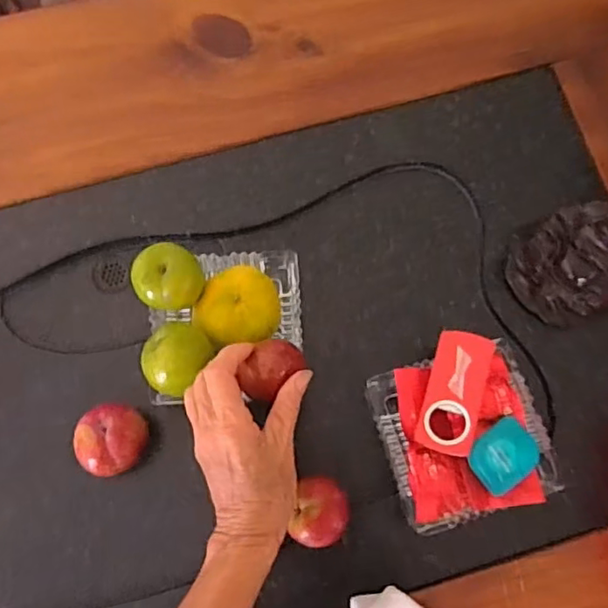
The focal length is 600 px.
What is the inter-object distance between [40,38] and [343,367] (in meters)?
0.42

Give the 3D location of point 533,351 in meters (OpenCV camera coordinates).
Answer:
(0.192, 0.040, 0.503)

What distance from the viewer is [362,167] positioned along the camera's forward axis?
55.1 centimetres

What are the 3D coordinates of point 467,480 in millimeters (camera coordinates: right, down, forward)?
(120, 130, 440)

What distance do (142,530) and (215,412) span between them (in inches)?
6.31

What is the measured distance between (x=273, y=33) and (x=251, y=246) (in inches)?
8.43

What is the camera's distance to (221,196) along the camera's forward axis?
1.767ft

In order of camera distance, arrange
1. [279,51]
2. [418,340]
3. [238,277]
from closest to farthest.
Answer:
[238,277], [418,340], [279,51]

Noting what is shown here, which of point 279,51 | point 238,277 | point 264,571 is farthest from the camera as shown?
point 279,51

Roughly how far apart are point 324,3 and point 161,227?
0.27 metres

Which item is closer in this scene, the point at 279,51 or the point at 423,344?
the point at 423,344

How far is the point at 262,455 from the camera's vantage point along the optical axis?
386 millimetres

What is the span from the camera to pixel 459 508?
1.454 ft

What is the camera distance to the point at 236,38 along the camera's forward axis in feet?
1.88

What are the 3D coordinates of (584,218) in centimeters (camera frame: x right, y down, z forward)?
(21.7, -6.6, 46.4)

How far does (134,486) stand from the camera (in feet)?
1.60

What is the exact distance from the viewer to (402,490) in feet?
1.48

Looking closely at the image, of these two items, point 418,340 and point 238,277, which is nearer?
point 238,277

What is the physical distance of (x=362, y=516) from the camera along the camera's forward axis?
49.9cm

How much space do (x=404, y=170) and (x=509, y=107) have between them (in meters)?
0.11

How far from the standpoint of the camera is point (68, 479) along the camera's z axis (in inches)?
19.16

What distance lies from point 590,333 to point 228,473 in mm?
324

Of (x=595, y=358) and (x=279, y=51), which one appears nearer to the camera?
(x=595, y=358)
